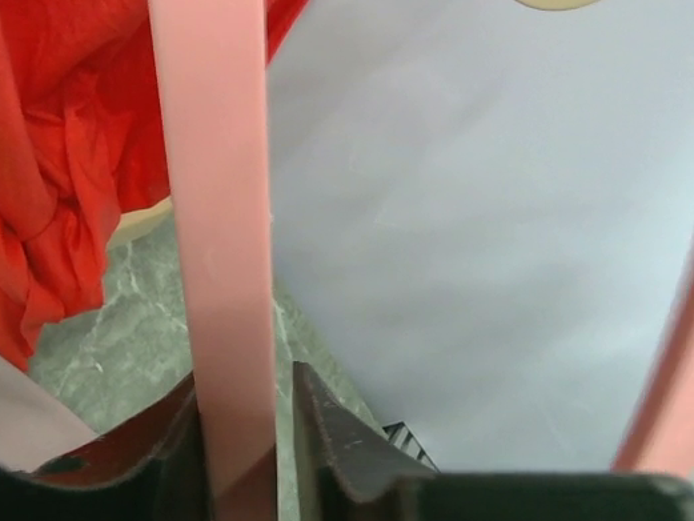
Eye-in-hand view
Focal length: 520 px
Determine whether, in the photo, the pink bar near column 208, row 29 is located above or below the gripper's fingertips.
above
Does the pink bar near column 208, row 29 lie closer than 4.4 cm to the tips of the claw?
no
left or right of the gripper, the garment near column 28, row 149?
left
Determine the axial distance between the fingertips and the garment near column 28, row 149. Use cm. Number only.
16
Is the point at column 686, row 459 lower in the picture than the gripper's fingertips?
yes
